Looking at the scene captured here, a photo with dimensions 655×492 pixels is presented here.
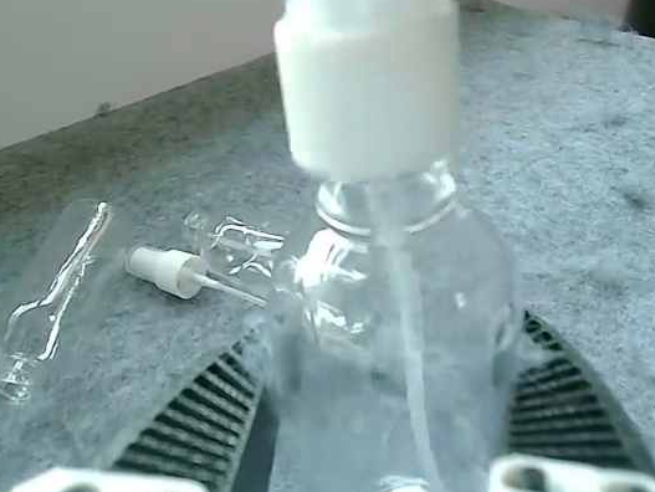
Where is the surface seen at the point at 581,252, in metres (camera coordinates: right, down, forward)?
(0.141, 0.004, 0.313)

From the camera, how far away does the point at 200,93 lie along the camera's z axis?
488 mm

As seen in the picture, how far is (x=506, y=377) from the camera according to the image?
100mm

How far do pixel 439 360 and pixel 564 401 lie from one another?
2.1 centimetres

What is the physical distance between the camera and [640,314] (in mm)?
276

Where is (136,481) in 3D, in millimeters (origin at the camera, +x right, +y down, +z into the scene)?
(-27, 33, 80)

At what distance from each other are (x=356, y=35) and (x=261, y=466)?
7.4 centimetres

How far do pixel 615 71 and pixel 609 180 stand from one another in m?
0.192

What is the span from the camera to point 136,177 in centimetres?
39.1

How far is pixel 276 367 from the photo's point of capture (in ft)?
0.360

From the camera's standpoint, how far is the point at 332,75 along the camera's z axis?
0.075 meters

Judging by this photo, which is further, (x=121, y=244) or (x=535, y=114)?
(x=535, y=114)

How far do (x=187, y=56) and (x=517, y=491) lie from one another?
494 millimetres

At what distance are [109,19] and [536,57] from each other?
38.2 centimetres

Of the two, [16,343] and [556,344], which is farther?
[16,343]

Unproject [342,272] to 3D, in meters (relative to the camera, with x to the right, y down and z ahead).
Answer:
(0.003, 0.005, 0.098)

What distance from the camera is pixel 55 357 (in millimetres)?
271

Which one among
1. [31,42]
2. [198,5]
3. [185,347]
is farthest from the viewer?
[198,5]

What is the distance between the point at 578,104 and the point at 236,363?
0.430 metres

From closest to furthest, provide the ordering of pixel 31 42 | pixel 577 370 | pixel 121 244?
pixel 577 370
pixel 121 244
pixel 31 42

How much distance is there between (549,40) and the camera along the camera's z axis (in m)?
0.567

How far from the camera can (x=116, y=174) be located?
395 millimetres

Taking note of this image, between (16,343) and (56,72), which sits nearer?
(16,343)
